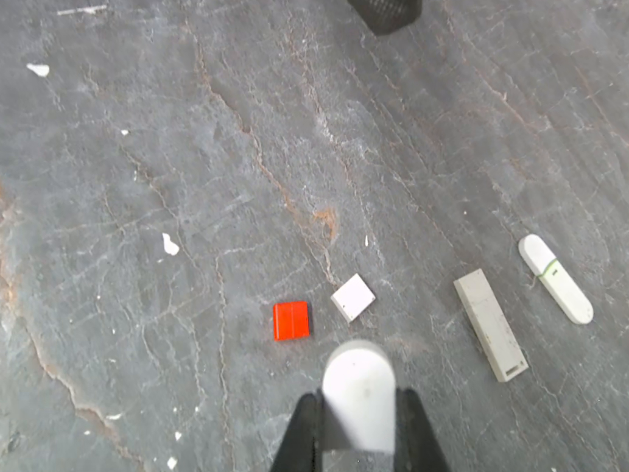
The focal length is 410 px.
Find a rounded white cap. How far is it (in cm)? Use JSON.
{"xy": [359, 384], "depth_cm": 9.1}
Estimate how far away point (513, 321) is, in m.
0.25
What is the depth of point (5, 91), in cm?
21.2
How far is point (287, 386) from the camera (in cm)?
19.7
